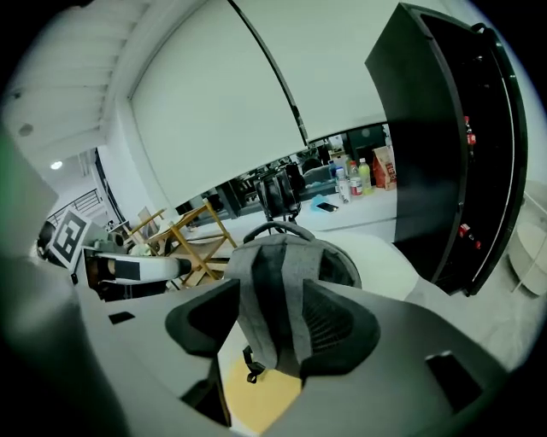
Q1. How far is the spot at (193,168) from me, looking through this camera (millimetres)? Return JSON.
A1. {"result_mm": 1042}

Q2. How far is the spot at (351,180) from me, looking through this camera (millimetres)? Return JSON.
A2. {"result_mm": 637}

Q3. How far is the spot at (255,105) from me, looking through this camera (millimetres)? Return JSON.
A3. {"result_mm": 660}

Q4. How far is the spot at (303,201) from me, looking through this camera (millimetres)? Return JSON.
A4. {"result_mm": 961}

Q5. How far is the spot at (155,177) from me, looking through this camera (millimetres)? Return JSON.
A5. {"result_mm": 1272}

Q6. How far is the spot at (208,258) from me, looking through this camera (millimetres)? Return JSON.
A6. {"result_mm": 610}

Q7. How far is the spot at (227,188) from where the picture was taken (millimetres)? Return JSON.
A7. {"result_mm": 1149}

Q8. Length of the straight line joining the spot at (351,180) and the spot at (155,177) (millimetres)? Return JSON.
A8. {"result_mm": 2033}

